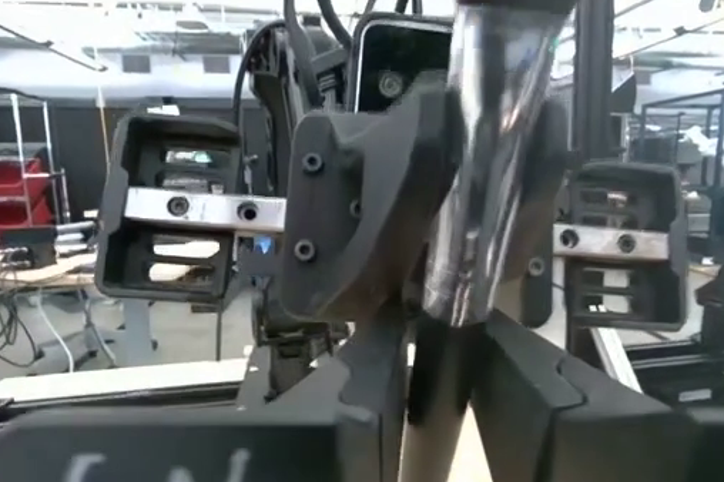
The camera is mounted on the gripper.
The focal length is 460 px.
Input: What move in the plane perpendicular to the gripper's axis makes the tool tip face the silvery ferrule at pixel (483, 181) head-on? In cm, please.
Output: right by 0.5 cm, then up by 3.8 cm
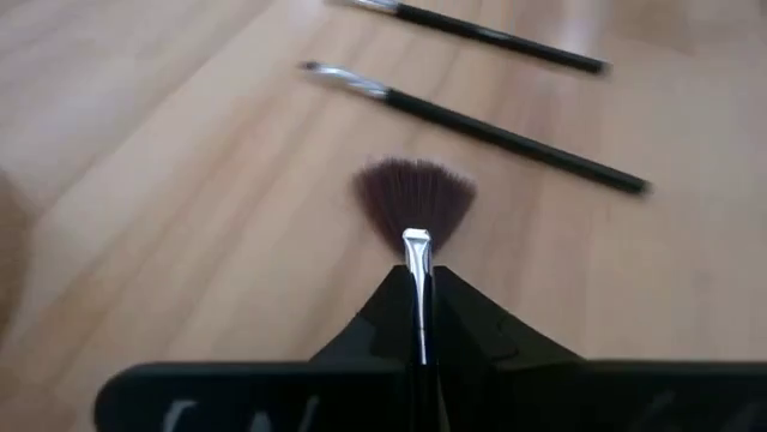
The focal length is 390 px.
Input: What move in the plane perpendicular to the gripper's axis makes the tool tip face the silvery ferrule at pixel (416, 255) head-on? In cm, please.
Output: left by 0.2 cm, then up by 0.8 cm
